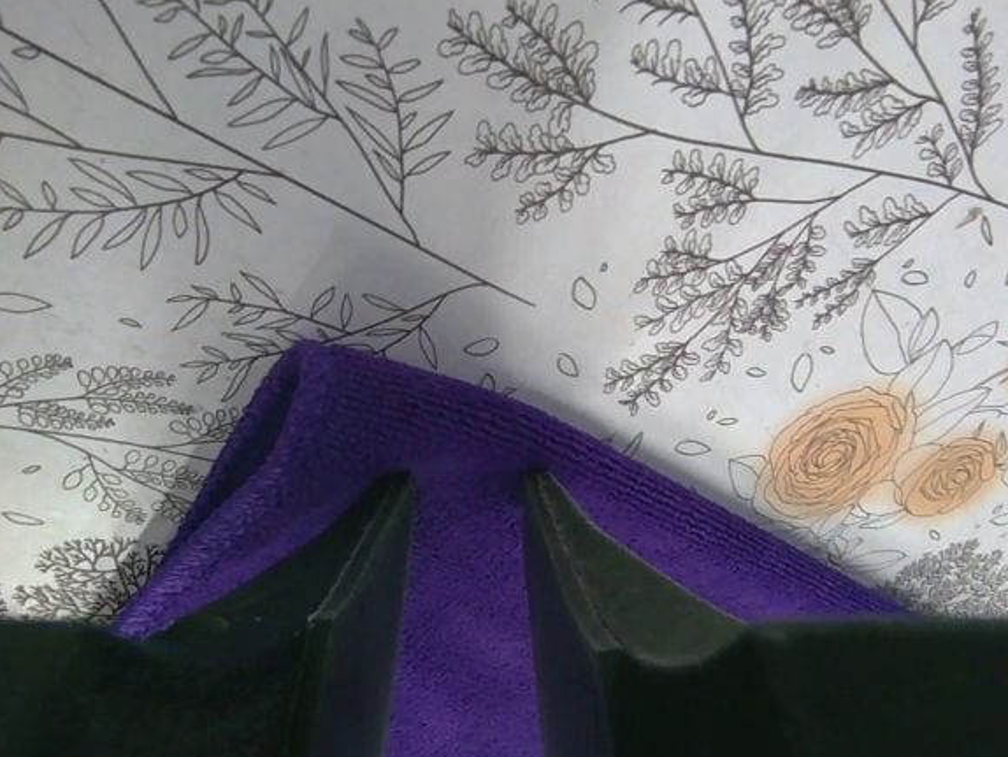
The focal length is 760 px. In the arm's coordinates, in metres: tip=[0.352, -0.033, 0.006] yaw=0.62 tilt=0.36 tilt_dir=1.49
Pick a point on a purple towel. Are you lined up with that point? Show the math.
Purple towel: at (352, 418)
Spot straight below the gripper: (464, 483)
Error right in the picture ≈ -0.020 m
Error up in the picture ≈ 0.020 m
Picture right, in the arm's axes = (cos(yaw), sin(yaw)) = (cos(0.62), sin(0.62)) = (0.814, 0.581)
Picture up, in the arm's axes = (-sin(yaw), cos(yaw)) = (-0.581, 0.814)
Move = error right × picture right + error up × picture up = -0.020 × (0.814, 0.581) + 0.020 × (-0.581, 0.814) = (-0.028, 0.005) m
Target = tip + move = (0.352, -0.033) + (-0.028, 0.005) = (0.324, -0.028) m
Length of the move = √((-0.028)² + 0.005²) = 0.028 m
Lined up (within 0.02 m)? 0.028 ≥ 0.02, so no
